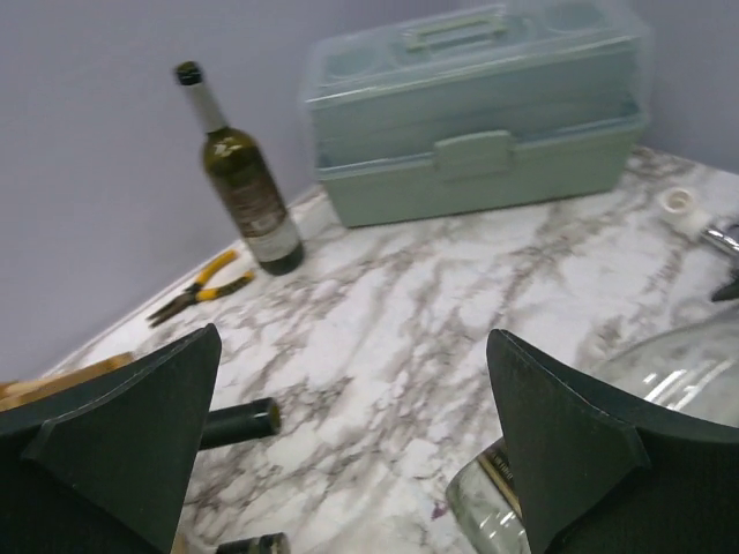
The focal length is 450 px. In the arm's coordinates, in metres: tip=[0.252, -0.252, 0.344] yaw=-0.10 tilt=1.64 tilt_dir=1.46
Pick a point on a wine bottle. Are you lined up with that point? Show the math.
Wine bottle: pixel (234, 164)
Spot straight below the gripper: below the picture
Offset right in the picture ≈ -0.184 m
Offset up in the picture ≈ 0.372 m
Picture right, in the arm's axes = (cos(yaw), sin(yaw)) = (cos(-0.10), sin(-0.10)) = (0.995, -0.100)
Picture up, in the arm's axes = (-sin(yaw), cos(yaw)) = (0.100, 0.995)
Move = offset right · picture right + offset up · picture up = -0.184 · (0.995, -0.100) + 0.372 · (0.100, 0.995) = (-0.146, 0.389) m
New position = tip + move = (0.252, -0.252) + (-0.146, 0.389) = (0.106, 0.137) m
Distance to move = √((-0.146)² + 0.389²) = 0.415 m
Lined up (within 0.02 m)? 0.415 ≥ 0.02, so no
